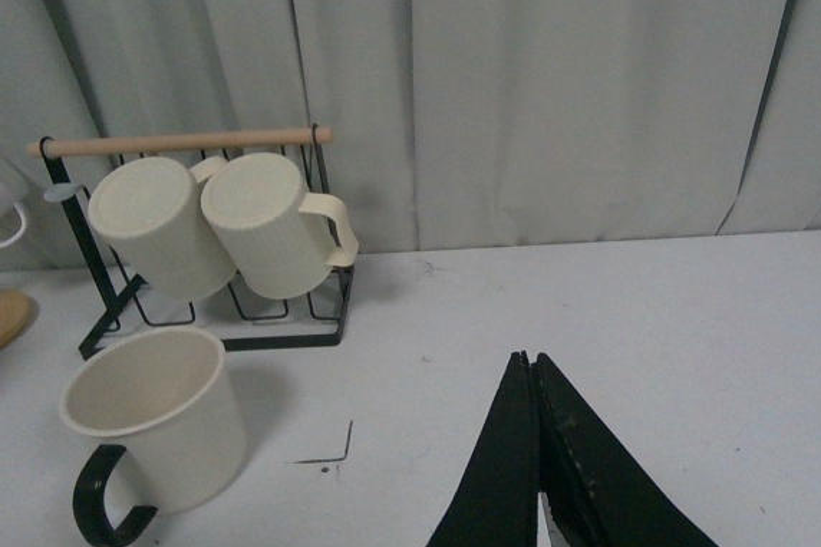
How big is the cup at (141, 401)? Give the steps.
True size: about 11.4 cm
Endpoints: (126, 339), (169, 512)
Size in the image = sqrt((169 - 126)^2 + (512 - 339)^2) = 178 px
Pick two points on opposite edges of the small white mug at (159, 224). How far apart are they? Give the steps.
True size: about 10.9 cm
Endpoints: (154, 156), (165, 294)
Size in the image = sqrt((165 - 154)^2 + (294 - 156)^2) = 138 px
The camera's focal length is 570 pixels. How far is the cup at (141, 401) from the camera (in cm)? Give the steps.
Depth = focal length * true size / size in the image = 570 * 11.4 / 178 = 36.5 cm
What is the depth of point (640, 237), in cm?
64.9
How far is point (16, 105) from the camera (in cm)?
50.1
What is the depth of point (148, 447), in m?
0.324
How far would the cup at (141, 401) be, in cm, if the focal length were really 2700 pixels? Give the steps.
Depth = focal length * true size / size in the image = 2700 * 11.4 / 178 = 172.9 cm
